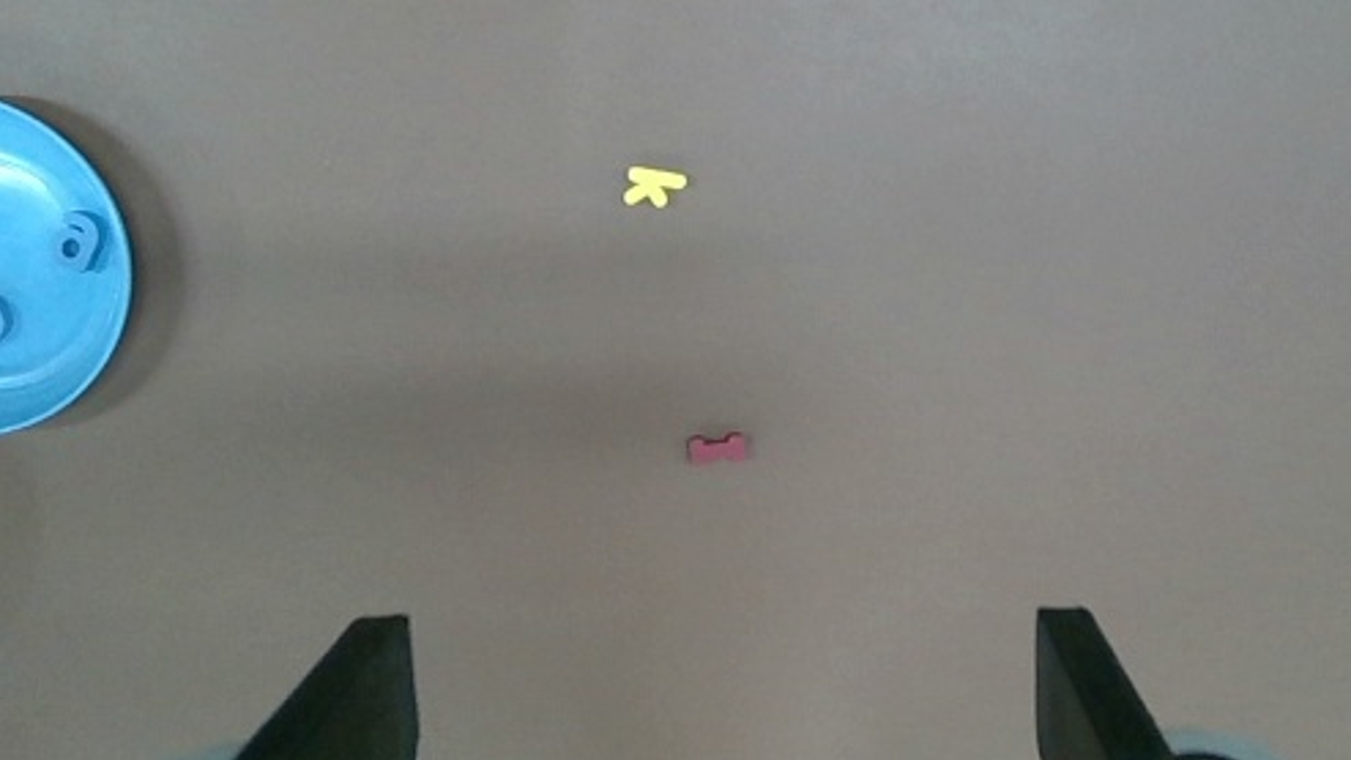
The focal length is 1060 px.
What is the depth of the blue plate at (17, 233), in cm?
60.8
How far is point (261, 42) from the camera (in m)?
0.601
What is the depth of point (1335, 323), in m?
0.636
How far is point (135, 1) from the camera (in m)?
0.597
